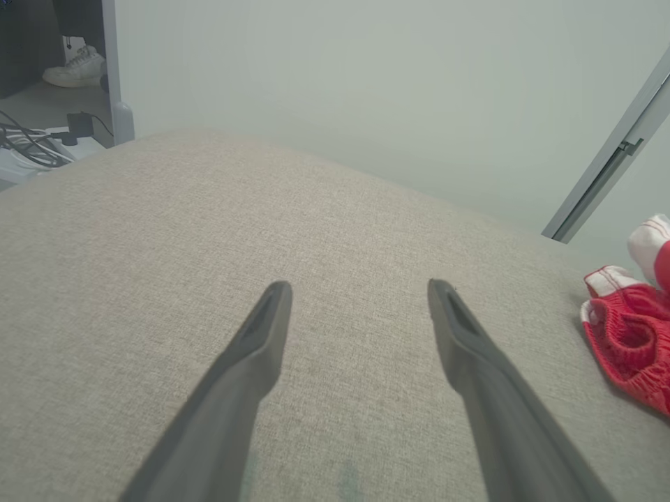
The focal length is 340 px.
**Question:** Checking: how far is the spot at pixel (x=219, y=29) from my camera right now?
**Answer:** It's roughly 26.0 inches from the lens.

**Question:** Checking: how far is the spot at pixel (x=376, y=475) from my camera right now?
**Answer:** It's roughly 6.2 inches from the lens.

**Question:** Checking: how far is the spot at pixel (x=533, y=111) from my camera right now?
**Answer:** It's roughly 24.1 inches from the lens.

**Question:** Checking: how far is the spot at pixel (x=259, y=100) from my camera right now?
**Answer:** It's roughly 28.2 inches from the lens.

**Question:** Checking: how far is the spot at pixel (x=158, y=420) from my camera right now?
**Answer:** It's roughly 6.3 inches from the lens.

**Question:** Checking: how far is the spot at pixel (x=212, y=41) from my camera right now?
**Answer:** It's roughly 26.6 inches from the lens.

